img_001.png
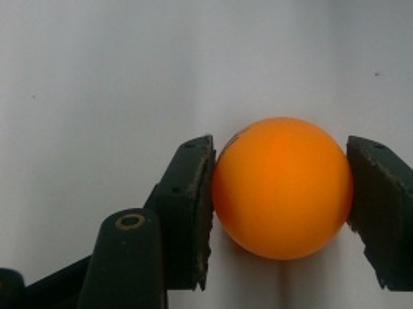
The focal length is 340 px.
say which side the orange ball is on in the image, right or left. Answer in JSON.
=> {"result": "right"}
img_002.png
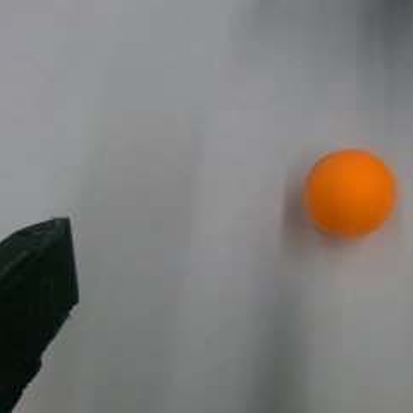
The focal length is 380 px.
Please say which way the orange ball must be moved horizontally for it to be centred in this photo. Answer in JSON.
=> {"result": "left"}
